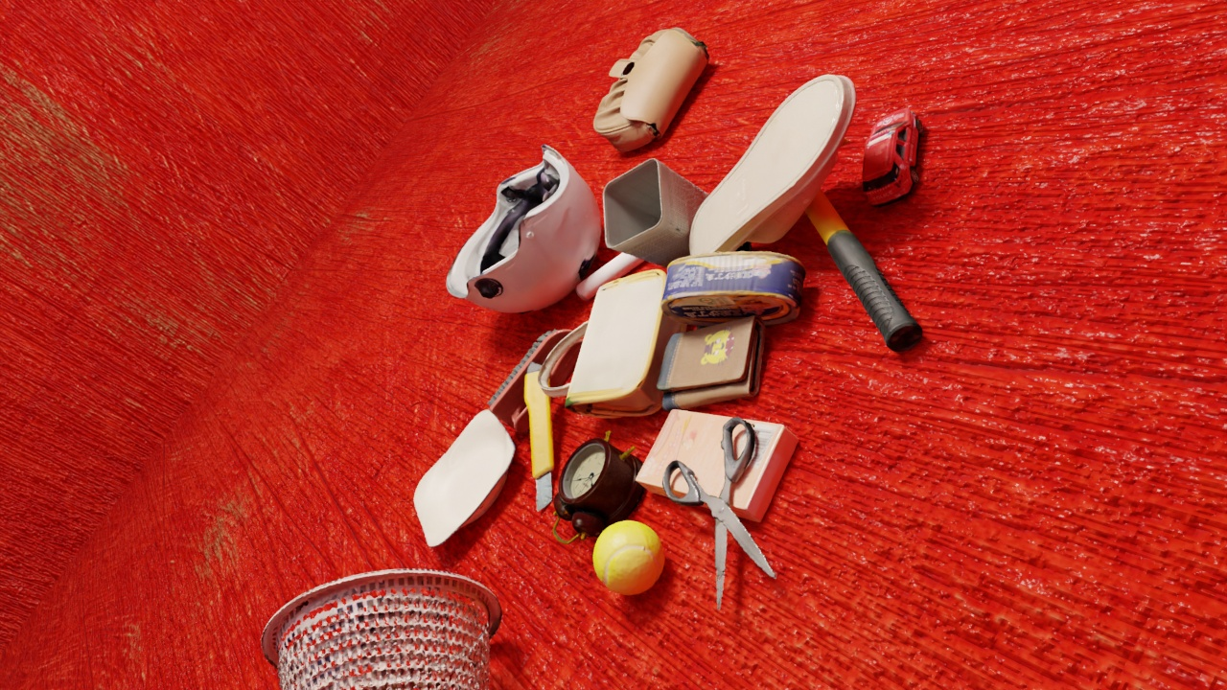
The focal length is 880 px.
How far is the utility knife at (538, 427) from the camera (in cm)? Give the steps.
Edge pixels: (532, 362), (548, 505)
Real size across the line of sight ≈ 17.0 cm
Size in pixels = √((548 − 532)² + (505 − 362)²) = 144 px
Distance from the camera = focal length × real size / size in pixels = 880 × 17.0 / 144 = 103.9 cm
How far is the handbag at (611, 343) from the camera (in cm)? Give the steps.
Edge pixels: (638, 271), (637, 416)
Real size across the line of sight ≈ 16.6 cm
Size in pixels = √((638 − 637)² + (416 − 271)²) = 145 px
Distance from the camera = focal length × real size / size in pixels = 880 × 16.6 / 145 = 100.7 cm
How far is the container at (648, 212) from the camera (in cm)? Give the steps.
Edge pixels: (662, 162), (635, 256)
Real size across the line of sight ≈ 11.7 cm
Size in pixels = √((662 − 635)² + (256 − 162)²) = 98 px
Distance from the camera = focal length × real size / size in pixels = 880 × 11.7 / 98 = 105.1 cm
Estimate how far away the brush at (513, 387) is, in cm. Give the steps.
Edge pixels: (560, 329), (512, 435)
Real size across the line of sight ≈ 14.7 cm
Size in pixels = √((560 − 512)² + (435 − 329)²) = 116 px
Distance from the camera = focal length × real size / size in pixels = 880 × 14.7 / 116 = 111.5 cm
